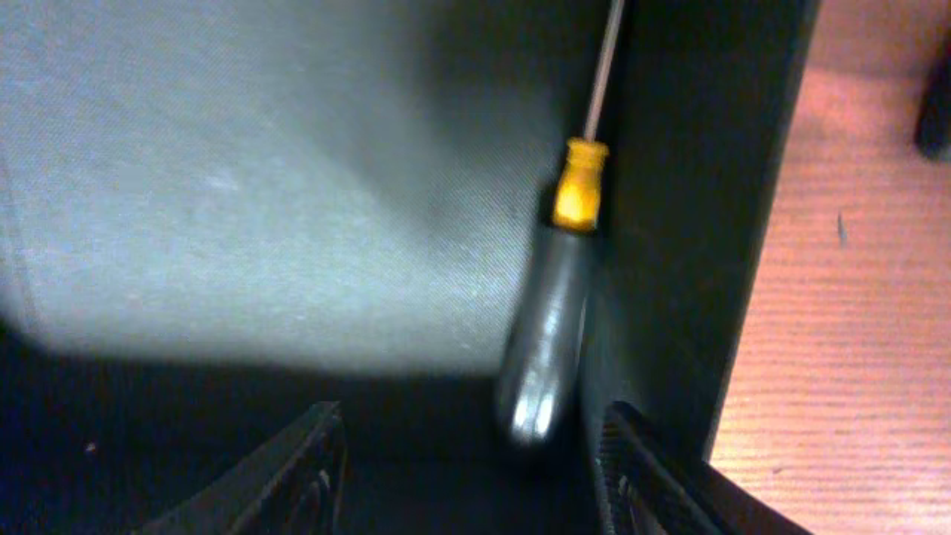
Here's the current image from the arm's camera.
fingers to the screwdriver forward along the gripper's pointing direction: 48 mm
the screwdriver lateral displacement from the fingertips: right: 20 mm
